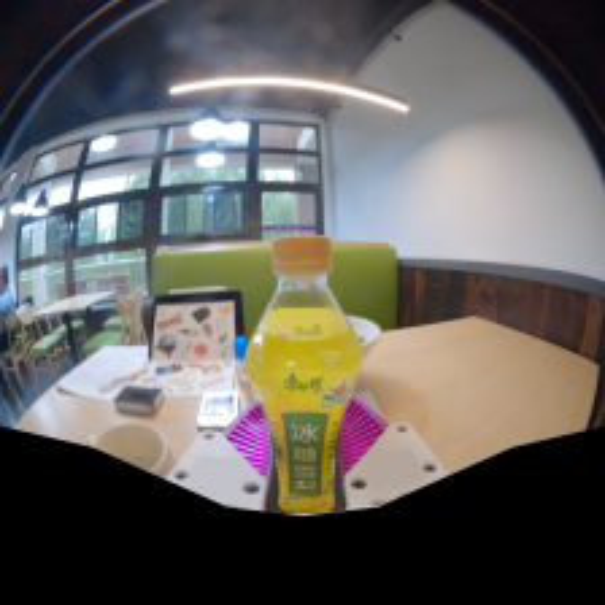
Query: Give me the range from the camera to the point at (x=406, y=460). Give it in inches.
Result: The point at (x=406, y=460) sits about 2.6 inches away.
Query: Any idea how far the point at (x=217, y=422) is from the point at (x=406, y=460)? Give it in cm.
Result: ~33.1 centimeters
